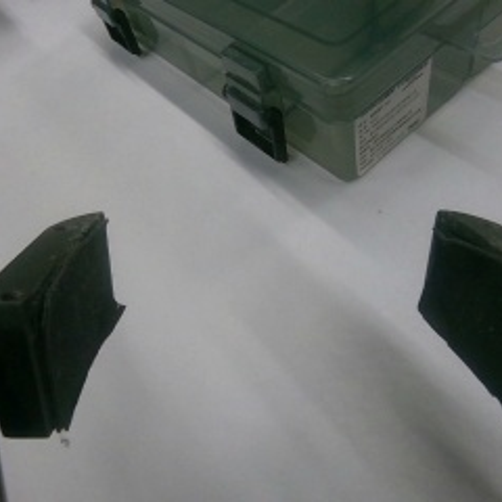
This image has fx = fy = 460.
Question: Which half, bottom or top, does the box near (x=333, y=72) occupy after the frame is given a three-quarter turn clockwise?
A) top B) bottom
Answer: A

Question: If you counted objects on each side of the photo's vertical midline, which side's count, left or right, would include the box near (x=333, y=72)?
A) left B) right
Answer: B

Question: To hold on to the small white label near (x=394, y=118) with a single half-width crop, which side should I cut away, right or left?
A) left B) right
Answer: A

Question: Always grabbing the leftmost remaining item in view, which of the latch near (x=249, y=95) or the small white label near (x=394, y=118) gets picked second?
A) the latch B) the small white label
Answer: B

